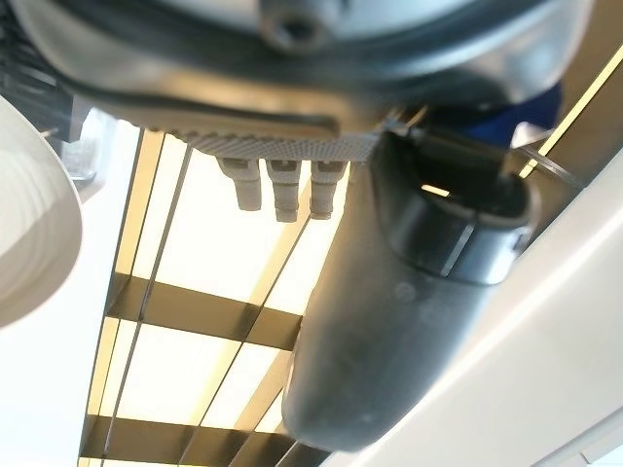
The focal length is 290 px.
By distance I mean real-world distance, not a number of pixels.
Point (x=444, y=324) and point (x=487, y=158) are 2.9 cm apart.
The depth at point (x=44, y=188) is 23.1 cm.
Relative to the camera, point (x=487, y=158) sits at a depth of 4.8 cm.
Measured from the camera, point (x=223, y=147) is 8.0 cm away.
The distance from the camera to point (x=322, y=354) is 6.4 cm.
The distance from point (x=322, y=354) to point (x=18, y=295) is 23.5 cm.
Along the camera's viewing axis, point (x=444, y=324) is 5.3 cm out.
Between point (x=434, y=249) and point (x=44, y=188), the distance is 30.1 cm.
